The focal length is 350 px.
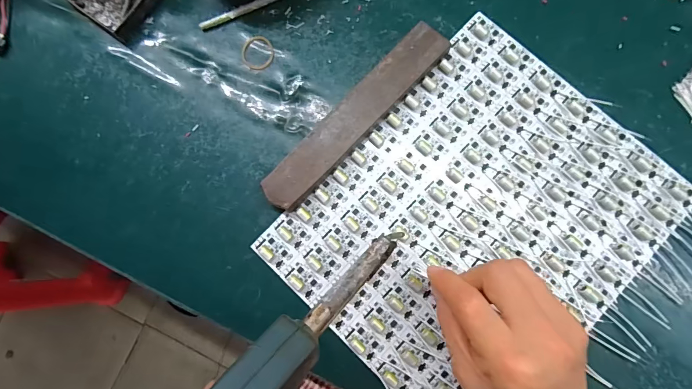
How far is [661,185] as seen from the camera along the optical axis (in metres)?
0.289

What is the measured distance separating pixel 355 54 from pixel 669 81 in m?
0.274

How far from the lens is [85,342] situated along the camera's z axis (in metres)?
1.044

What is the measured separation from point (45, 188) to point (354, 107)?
0.281m

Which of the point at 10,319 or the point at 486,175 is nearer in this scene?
the point at 486,175

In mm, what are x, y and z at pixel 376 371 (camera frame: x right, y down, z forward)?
(24, 141, 278)

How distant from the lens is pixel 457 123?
0.989 feet

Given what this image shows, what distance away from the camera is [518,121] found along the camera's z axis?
11.82 inches

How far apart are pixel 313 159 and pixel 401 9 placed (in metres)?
0.163

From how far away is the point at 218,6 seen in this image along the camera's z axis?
0.332 meters

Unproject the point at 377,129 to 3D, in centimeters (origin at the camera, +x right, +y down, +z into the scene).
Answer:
(2.7, -5.6, 30.4)

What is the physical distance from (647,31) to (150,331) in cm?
123.7

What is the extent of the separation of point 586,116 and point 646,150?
5.6 centimetres

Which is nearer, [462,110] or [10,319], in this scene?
[462,110]

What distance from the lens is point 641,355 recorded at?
0.883 feet

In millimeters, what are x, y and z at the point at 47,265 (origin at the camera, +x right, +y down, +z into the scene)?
(-868, 207, 1015)

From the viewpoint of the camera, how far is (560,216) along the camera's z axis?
0.288 m

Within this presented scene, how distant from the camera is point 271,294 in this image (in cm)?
29.0

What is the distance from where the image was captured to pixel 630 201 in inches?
11.32

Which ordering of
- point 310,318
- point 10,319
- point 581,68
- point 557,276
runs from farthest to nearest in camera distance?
point 10,319 → point 581,68 → point 557,276 → point 310,318

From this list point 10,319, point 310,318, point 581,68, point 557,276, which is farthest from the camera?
point 10,319

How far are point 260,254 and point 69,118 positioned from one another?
0.214m

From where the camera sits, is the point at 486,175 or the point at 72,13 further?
the point at 72,13
